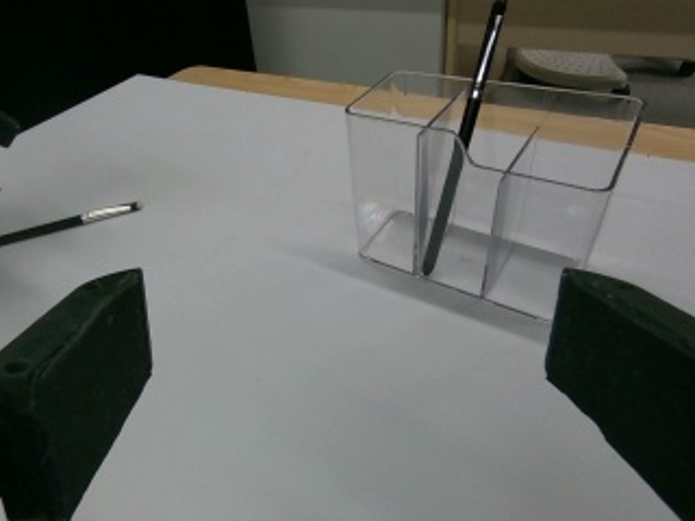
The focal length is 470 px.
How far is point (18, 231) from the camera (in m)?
0.38
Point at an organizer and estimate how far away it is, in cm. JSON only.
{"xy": [554, 135], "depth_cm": 24.5}
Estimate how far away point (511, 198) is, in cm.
21.5
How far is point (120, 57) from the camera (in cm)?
144.2
